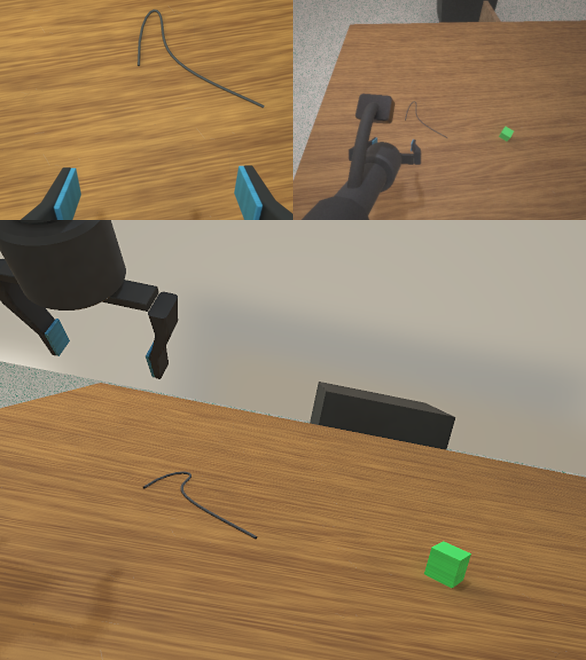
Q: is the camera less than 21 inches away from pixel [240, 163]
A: Yes.
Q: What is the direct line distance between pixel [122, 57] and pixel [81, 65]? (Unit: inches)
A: Around 2.0 inches.
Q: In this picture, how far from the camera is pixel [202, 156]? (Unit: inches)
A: Approximately 10.6 inches.
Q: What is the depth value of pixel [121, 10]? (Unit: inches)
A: Approximately 13.2 inches.
